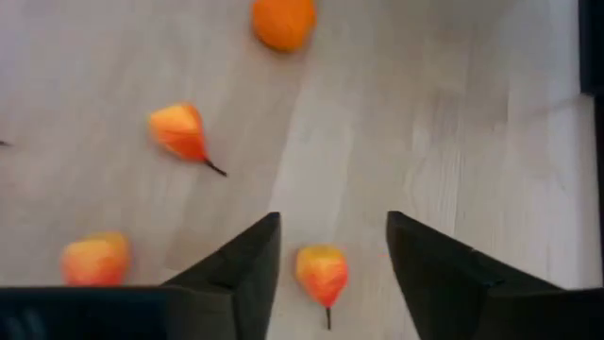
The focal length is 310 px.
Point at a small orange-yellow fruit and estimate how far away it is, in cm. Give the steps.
Position in the image: (284, 18)
Edge pixels: (253, 25), (313, 25)
Span in the image = 313 - 253 = 60 px
Physical span ≈ 4.1 cm
Distance from the camera = focal length × physical span / span in the image = 310 × 4.1 / 60 = 21.2 cm
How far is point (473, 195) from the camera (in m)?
0.244
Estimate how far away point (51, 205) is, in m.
0.157
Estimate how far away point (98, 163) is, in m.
0.168
